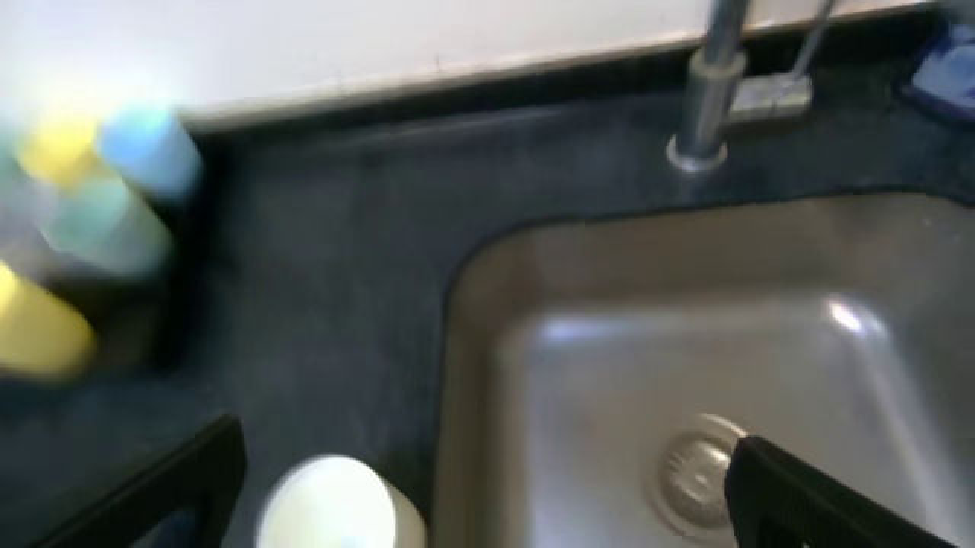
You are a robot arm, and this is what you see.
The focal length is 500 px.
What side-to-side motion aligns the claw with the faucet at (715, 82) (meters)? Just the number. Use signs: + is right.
0.156

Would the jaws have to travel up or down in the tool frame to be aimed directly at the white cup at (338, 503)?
down

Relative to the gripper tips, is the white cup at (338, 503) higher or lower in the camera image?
lower

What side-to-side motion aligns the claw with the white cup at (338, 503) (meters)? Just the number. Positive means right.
-0.082

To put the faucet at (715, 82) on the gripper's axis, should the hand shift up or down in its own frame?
up

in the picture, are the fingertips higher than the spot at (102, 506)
yes

